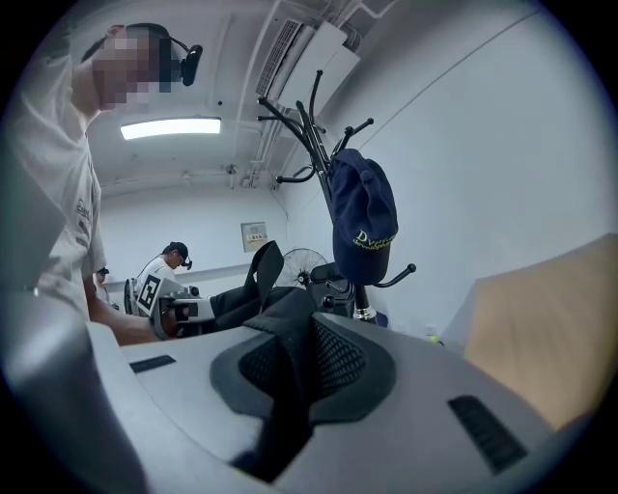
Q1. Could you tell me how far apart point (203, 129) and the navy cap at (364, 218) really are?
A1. About 2.01 meters.

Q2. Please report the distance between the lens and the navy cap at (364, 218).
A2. About 0.23 meters.

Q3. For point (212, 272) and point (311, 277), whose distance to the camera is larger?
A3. Point (212, 272).

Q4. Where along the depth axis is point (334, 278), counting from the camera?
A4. About 1.30 meters.

